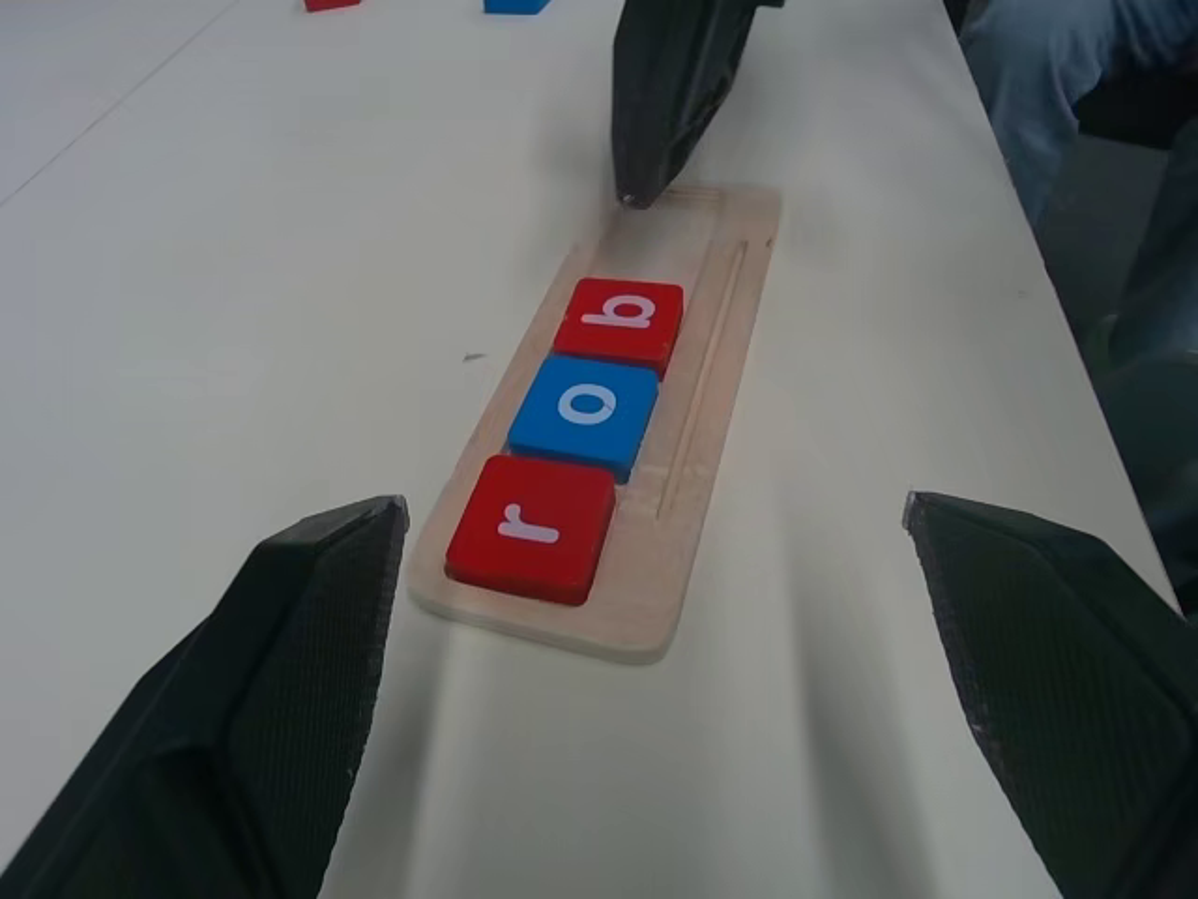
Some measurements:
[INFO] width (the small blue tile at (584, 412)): 3 centimeters
